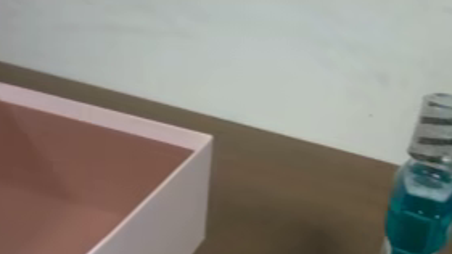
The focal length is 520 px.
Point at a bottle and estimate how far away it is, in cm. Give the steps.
Location: (427, 196)
Endpoints: (384, 230), (443, 246)
Size in the image = sqrt((443 - 384)^2 + (246 - 230)^2) = 61 px
Actual size: about 3.2 cm
Depth = focal length * actual size / size in the image = 520 * 3.2 / 61 = 27.3 cm
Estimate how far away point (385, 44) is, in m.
0.574
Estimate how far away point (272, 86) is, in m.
0.630
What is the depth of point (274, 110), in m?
0.642
